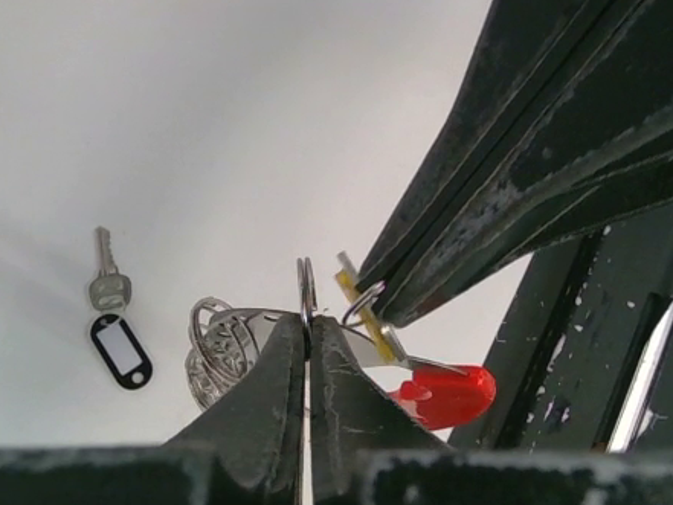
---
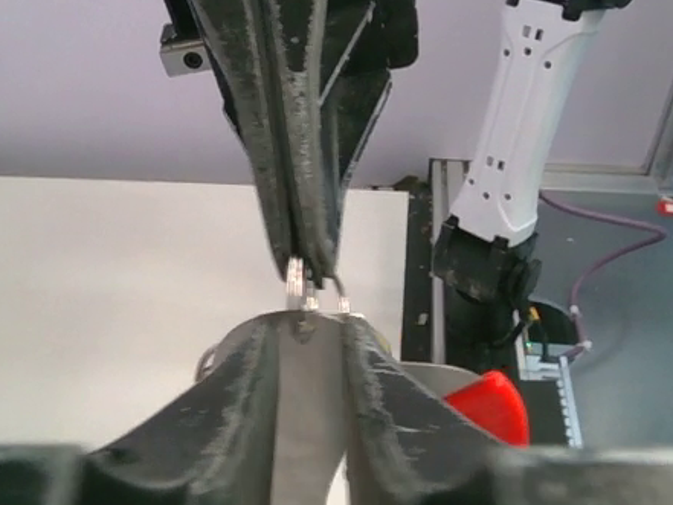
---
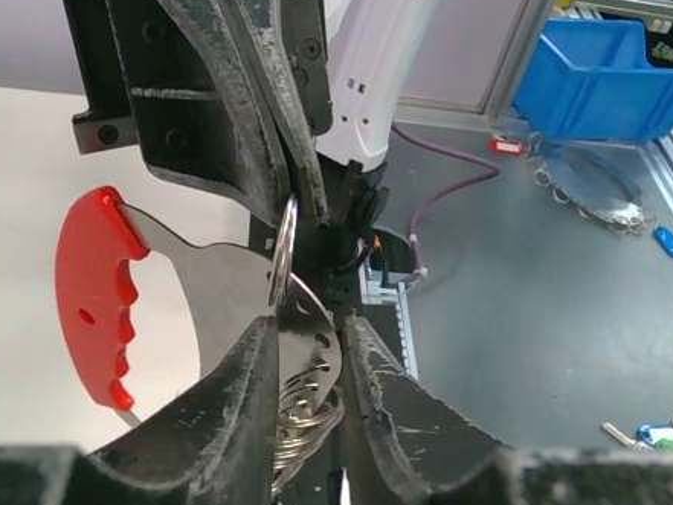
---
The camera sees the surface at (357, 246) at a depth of 68.2 cm.
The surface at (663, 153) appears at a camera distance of 94.7 cm.
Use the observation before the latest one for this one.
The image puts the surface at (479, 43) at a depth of 80.7 cm.
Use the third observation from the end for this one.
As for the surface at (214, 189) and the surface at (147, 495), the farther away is the surface at (214, 189).
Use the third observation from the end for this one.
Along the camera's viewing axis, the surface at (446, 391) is 18.5 cm out.
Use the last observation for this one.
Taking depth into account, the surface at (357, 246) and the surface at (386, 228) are 7.3 cm apart.
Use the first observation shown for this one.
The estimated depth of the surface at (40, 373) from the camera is 37.4 cm.
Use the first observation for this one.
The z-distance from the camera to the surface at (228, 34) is 45.7 cm.
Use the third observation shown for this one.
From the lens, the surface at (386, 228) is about 74.2 cm away.
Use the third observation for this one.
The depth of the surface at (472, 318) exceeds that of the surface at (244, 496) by 58.7 cm.
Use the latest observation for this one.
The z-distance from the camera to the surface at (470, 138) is 88.8 cm.
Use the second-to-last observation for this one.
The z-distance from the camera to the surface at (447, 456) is 7.4 cm.
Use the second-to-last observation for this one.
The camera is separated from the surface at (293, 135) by 13.8 cm.
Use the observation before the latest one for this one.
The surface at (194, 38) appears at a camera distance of 19.6 cm.
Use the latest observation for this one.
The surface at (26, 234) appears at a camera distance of 64.9 cm.
